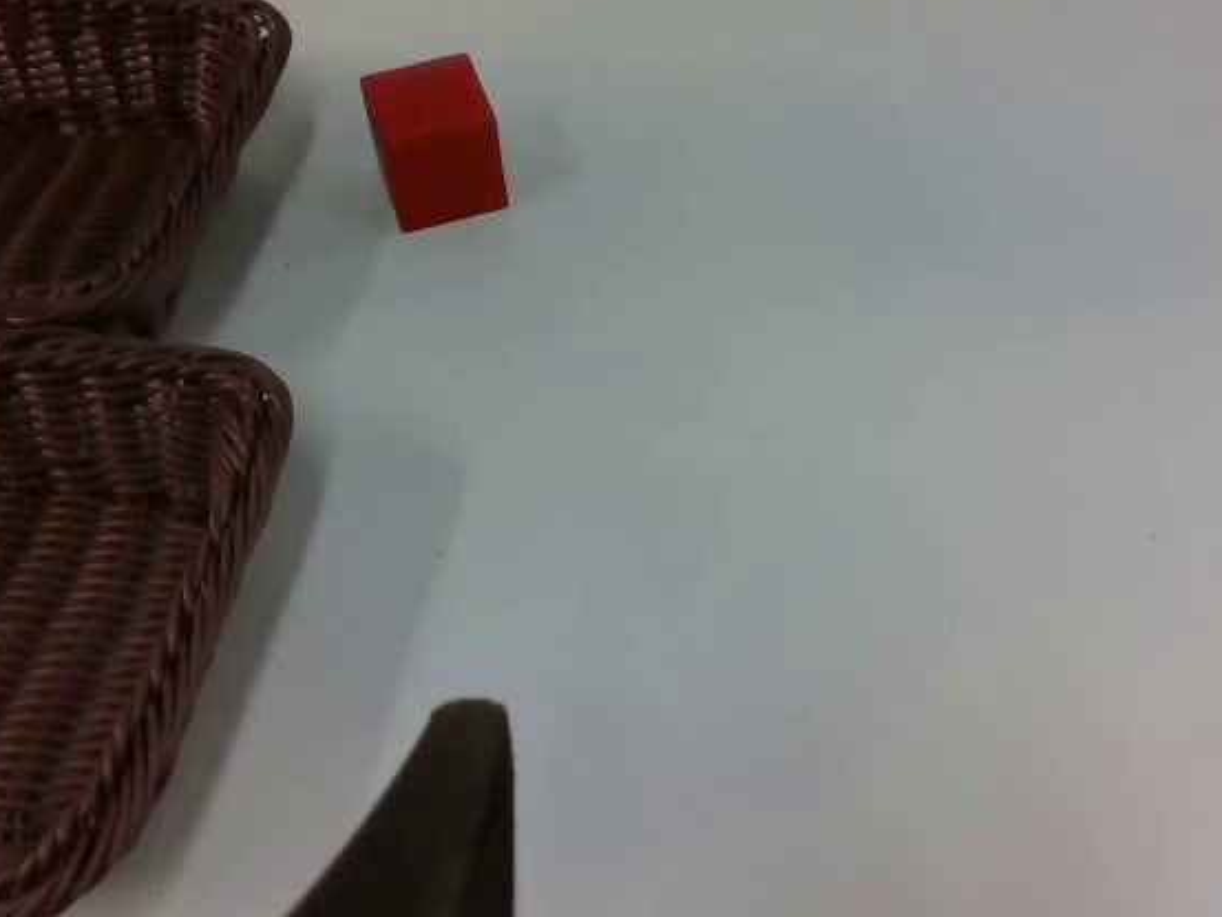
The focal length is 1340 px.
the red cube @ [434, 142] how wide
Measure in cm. I'd say 5.0 cm.
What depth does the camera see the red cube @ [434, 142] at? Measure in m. Looks like 0.552 m.
